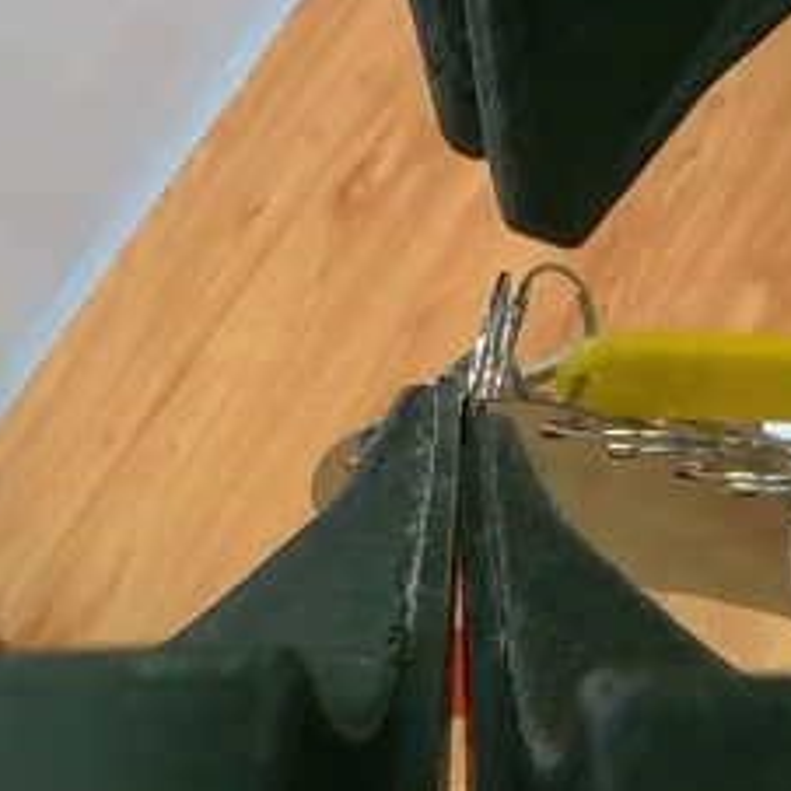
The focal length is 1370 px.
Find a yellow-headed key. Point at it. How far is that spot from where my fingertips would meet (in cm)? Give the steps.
Where the fingertips would meet: at (459, 431), depth ≈ 14.9 cm
Yellow-headed key: at (743, 372), depth ≈ 16.8 cm
Forward = object depth − fingertip depth = 16.8 − 14.9 = 1.9 cm
Right of the fingertips ≈ 3.5 cm
Down from the fingertips ≈ -0.5 cm
Distance = √(forward² + right² + down²) = √(1.9² + 3.5² + (-0.5)²) = 4.0 cm
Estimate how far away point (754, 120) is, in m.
0.629
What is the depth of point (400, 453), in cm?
12.4
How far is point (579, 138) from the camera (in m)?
0.159
